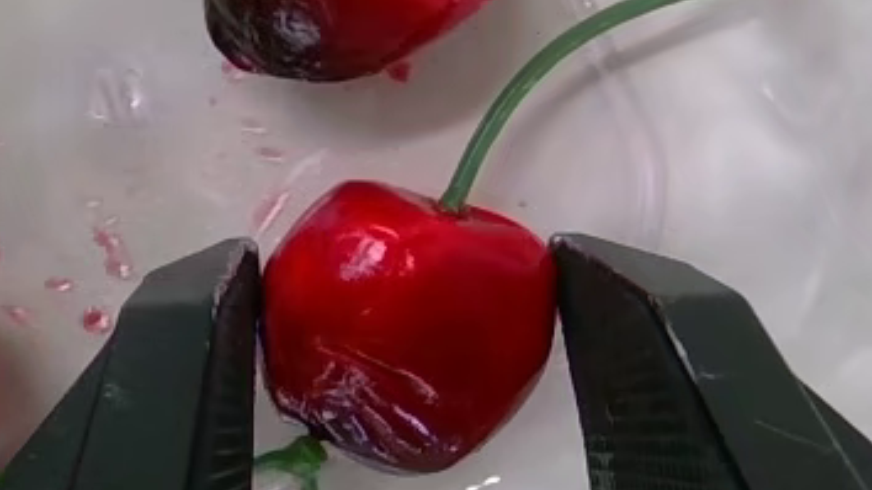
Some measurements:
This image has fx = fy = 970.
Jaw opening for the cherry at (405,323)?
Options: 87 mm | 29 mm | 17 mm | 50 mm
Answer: 29 mm
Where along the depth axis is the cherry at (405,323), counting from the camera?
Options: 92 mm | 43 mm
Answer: 92 mm
